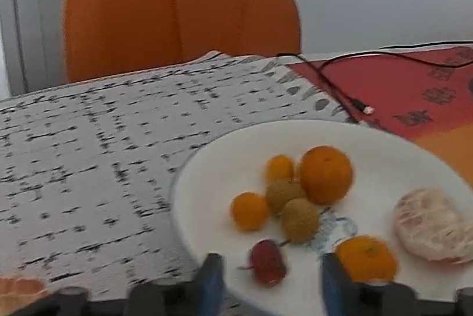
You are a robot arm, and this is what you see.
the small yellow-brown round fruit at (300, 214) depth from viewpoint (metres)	0.277
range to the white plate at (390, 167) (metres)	0.335
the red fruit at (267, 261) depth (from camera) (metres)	0.238
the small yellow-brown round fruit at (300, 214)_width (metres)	0.025
